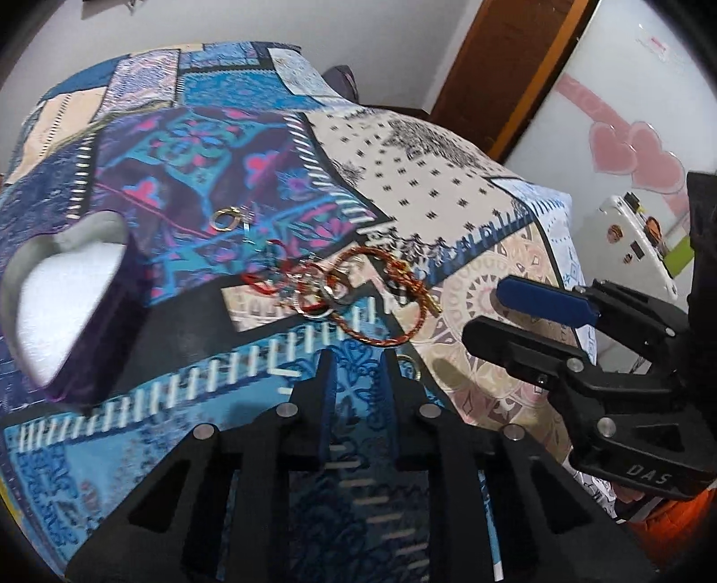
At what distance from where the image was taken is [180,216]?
0.15m

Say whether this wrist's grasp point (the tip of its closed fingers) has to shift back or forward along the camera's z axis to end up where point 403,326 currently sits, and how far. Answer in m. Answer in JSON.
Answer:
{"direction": "forward", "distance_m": 0.020}

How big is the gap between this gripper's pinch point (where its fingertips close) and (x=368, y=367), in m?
0.01

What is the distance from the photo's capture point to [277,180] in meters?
0.19

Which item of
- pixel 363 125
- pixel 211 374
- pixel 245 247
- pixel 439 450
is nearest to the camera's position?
pixel 439 450

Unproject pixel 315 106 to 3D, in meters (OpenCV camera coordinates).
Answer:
(-0.078, -0.318, 0.400)

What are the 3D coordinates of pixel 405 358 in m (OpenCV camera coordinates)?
(0.025, 0.038, 0.144)

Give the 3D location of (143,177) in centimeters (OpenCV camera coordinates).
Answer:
(-15.7, -8.1, 14.1)

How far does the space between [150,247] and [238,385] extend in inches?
4.16

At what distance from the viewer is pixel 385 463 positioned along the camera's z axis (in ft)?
0.34

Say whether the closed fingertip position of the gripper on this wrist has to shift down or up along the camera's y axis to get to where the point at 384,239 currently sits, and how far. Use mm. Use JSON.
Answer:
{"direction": "up", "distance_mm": 65}

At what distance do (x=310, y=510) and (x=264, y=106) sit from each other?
48.2 cm

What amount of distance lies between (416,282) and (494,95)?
192.8 cm

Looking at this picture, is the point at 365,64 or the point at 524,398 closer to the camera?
the point at 524,398

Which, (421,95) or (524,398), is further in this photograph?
(421,95)

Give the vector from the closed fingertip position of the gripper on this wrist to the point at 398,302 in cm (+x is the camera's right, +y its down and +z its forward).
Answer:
(2.2, -2.8, 2.3)

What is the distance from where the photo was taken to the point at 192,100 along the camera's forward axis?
313 millimetres

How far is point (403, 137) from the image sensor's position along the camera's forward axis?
226mm

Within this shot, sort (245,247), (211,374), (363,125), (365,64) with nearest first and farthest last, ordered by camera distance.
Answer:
(211,374)
(245,247)
(363,125)
(365,64)

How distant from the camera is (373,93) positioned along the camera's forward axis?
1.54 meters

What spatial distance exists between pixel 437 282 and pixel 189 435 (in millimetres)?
140

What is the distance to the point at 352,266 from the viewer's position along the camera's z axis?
0.16 metres

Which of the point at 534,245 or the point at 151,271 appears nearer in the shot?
the point at 151,271

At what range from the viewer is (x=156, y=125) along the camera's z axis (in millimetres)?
161

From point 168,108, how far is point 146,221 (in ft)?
0.51

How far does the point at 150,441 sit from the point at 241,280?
0.10 meters

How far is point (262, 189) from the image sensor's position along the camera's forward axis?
0.597ft
